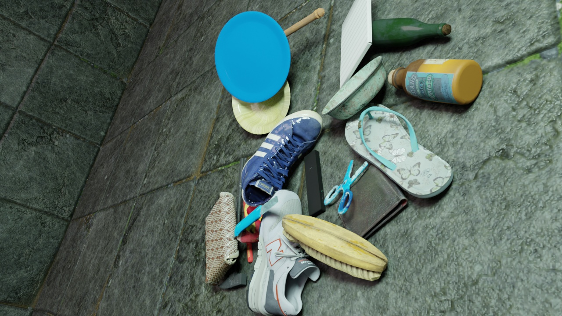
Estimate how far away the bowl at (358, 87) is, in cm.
77.9
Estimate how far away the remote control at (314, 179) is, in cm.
82.3
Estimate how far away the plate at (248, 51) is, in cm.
102.8
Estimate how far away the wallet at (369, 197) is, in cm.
68.2
